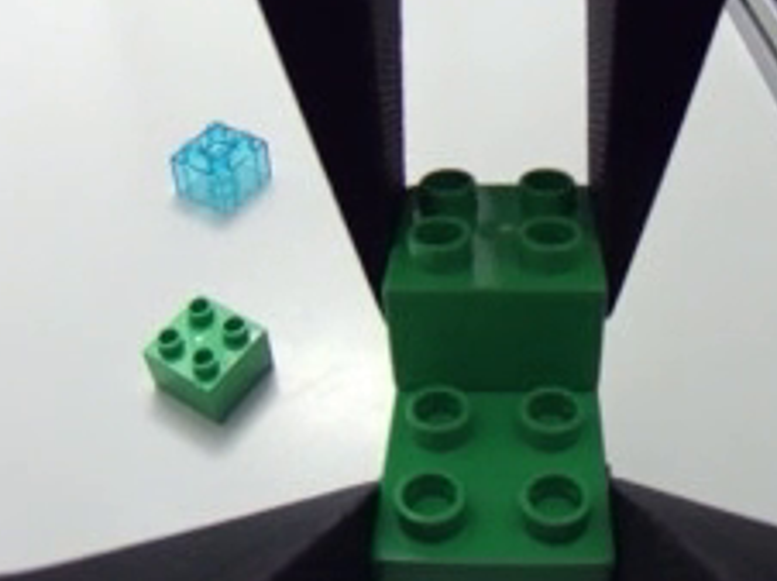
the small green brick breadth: 36 millimetres
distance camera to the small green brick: 243 millimetres
